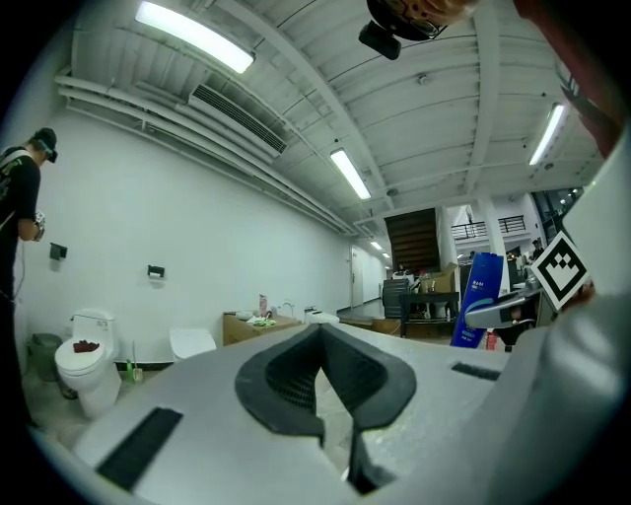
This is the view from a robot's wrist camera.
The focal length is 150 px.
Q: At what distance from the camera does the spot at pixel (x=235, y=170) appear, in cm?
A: Approx. 193.2 cm.
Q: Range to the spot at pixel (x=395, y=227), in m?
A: Approx. 3.771 m.
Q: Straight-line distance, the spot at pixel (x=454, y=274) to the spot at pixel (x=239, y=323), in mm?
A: Approx. 3697 mm.
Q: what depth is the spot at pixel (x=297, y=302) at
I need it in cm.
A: Approx. 265.4 cm.
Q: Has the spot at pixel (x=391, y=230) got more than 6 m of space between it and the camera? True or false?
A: False.
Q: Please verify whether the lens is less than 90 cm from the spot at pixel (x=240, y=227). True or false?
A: False.
